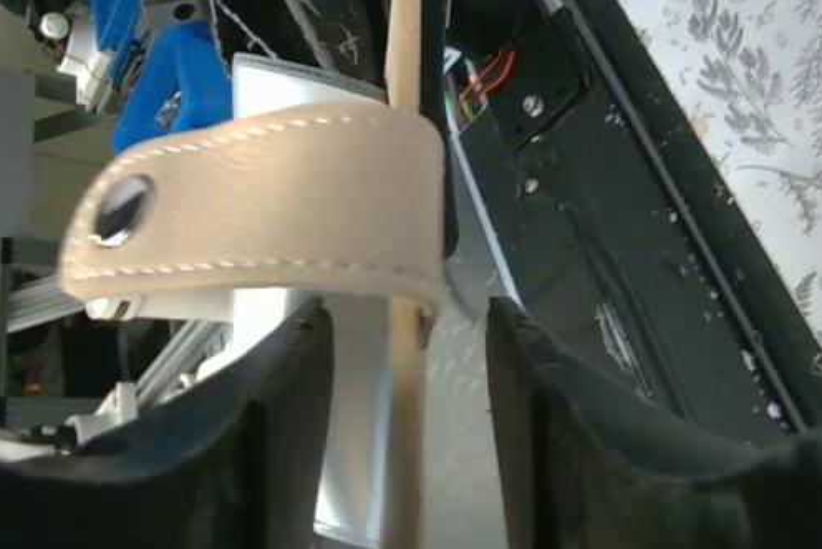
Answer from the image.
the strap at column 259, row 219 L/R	left
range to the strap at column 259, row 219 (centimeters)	11.9
